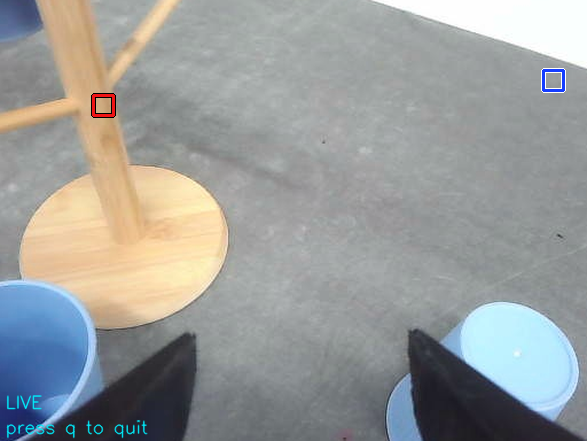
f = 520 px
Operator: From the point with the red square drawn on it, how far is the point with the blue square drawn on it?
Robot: approximately 521 mm
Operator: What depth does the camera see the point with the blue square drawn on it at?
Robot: approximately 604 mm
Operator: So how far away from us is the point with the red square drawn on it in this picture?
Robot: approximately 298 mm
